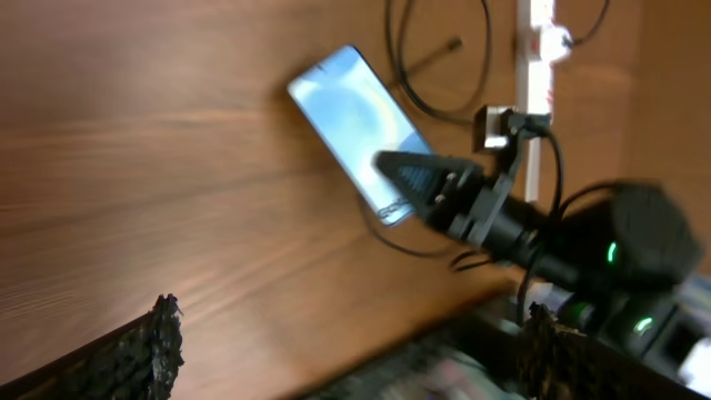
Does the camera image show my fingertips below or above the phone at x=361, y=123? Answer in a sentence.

In the camera image, the fingertips are below the phone at x=361, y=123.

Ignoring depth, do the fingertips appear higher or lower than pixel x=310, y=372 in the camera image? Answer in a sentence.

The fingertips are higher in the camera image.

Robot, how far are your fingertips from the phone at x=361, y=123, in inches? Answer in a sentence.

The Euclidean distance from the gripper fingertips to the phone at x=361, y=123 is 10.2 in.

